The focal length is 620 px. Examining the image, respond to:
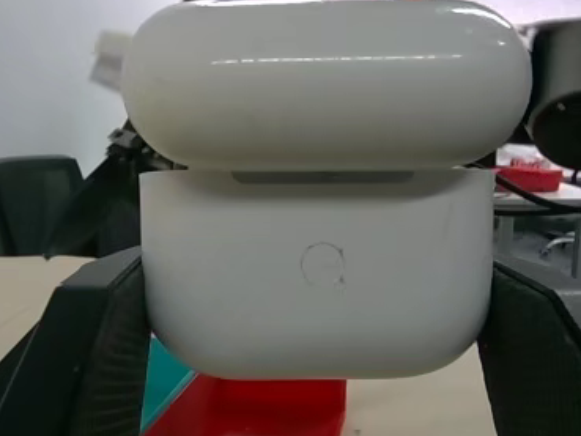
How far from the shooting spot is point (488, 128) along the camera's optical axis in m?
0.078

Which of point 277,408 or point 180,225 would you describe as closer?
point 180,225

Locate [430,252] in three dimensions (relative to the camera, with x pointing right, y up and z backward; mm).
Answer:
(19, -5, -86)

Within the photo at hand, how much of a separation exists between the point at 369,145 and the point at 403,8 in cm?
1.8

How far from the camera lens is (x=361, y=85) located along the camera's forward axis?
0.247 feet

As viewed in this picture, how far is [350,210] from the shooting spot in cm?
8.6

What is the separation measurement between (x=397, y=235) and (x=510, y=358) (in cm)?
2.3

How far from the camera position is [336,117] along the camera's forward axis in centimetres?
7.6

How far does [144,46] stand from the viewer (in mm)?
77

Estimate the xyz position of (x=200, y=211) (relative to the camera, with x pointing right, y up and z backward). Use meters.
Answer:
(-0.013, 0.001, -0.087)

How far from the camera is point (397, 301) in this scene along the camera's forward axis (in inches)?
3.41

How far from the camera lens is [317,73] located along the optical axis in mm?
75

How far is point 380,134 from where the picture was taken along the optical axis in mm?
78

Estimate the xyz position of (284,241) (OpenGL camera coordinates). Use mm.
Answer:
(-1, -3, -87)

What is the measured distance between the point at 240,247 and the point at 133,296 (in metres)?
0.017

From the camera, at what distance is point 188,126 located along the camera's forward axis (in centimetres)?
7.8

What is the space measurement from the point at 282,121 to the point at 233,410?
339 mm

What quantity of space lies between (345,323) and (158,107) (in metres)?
0.039

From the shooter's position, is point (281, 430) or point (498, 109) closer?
point (498, 109)
